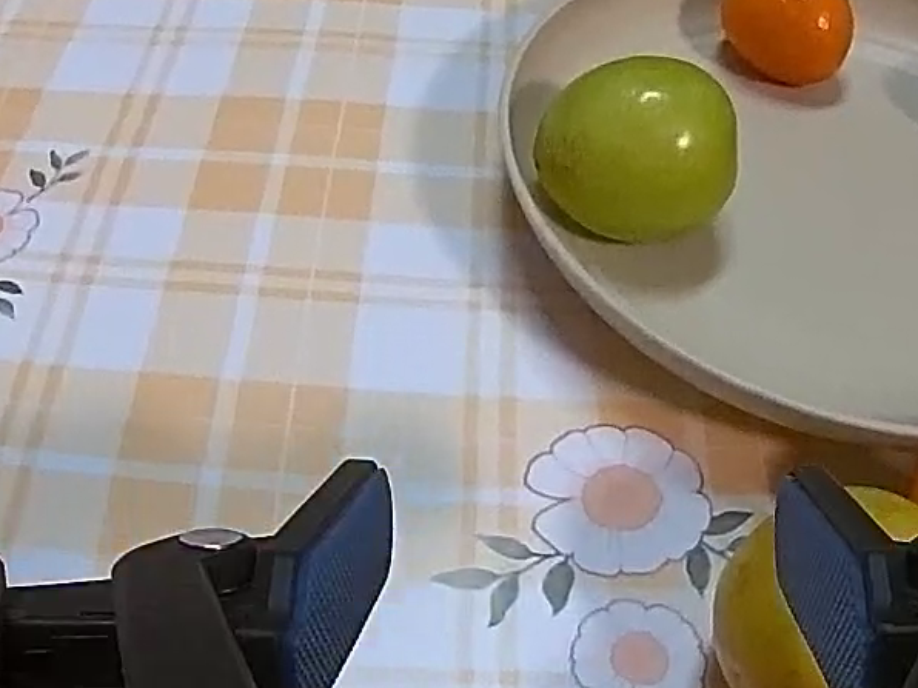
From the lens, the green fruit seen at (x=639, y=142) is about 26.6 cm away.
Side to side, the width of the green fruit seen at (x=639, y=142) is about 4.8 cm.
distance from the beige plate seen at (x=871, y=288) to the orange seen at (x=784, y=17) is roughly 9.1 cm
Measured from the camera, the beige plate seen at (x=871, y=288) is 29.0 cm away.
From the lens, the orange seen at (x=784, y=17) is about 33.5 cm away.
